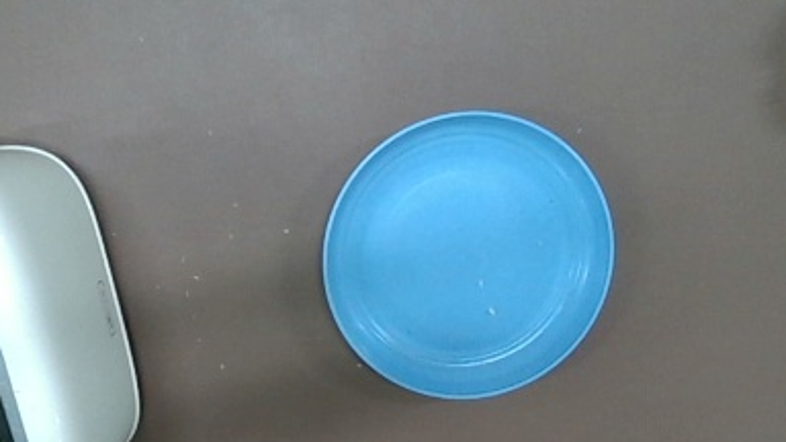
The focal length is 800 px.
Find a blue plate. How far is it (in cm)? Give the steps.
Pixel: (467, 236)
Edges: (324, 254), (613, 254)
Apparent span = 613 - 324 = 289 px
Real span ≈ 19.7 cm
Depth = focal length * real span / apparent span = 800 * 19.7 / 289 = 54.5 cm
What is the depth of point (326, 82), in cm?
53.2
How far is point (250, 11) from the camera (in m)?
0.52
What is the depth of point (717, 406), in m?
0.59
